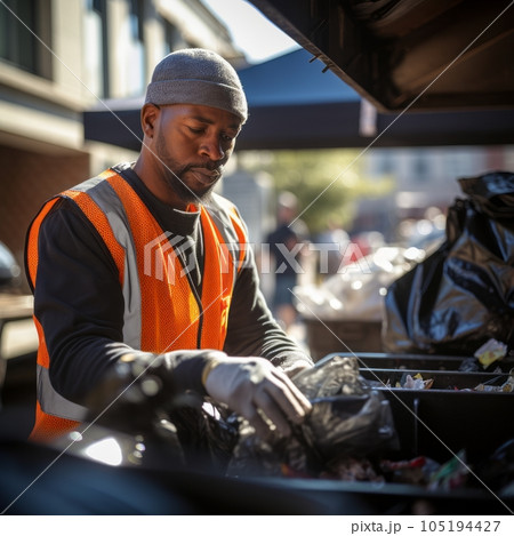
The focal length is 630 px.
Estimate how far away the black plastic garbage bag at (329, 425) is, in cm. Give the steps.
Opposite edges: (229, 469), (388, 402)
Real size ≈ 33.9 cm
Size in pixels = √((388 − 229)² + (469 − 402)²) = 173 px
Depth = focal length × real size / size in pixels = 630 × 33.9 / 173 = 123.5 cm
